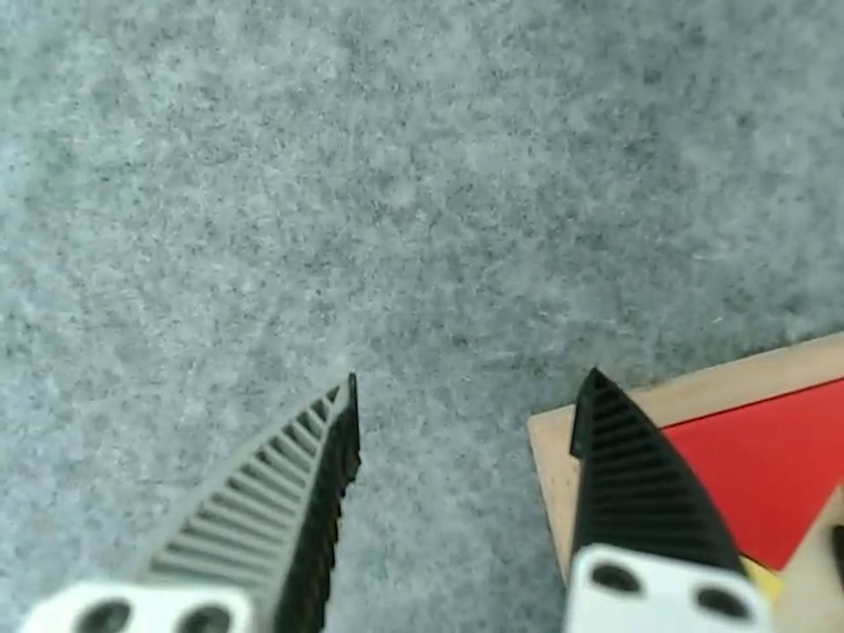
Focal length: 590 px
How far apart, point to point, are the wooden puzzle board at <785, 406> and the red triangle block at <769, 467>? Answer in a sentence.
It comes to 16mm.
